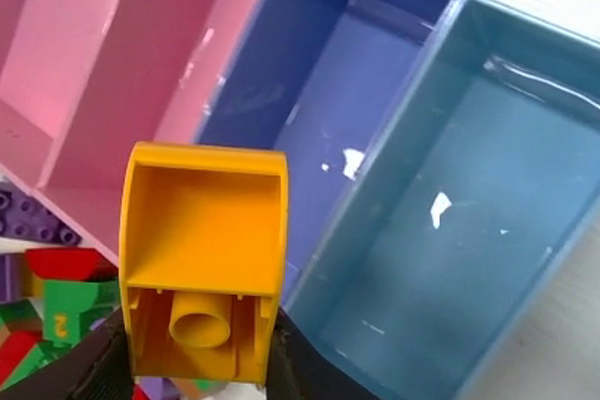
The true width of the yellow lego at (204, 213) is 33 mm.
The distance between the lens and the yellow lego at (204, 213) is 124 mm.
From the viewpoint of this photo, the end light blue bin at (525, 121) is 249 mm away.
Measured in 3D, the distance from the yellow lego at (204, 213) to the end light blue bin at (525, 121) is 190 mm.
